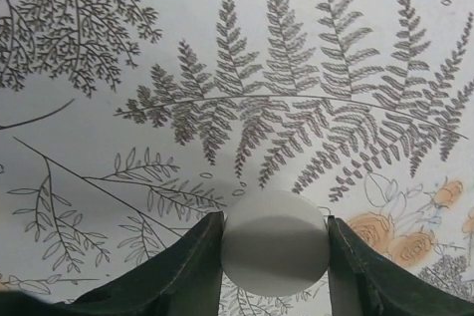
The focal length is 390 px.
(1) the white round cap broader than 0.68 inches
Solution: Yes
(2) Compute the depth of the white round cap in camera coordinates. Use inches. Number only.
Solution: 5.1
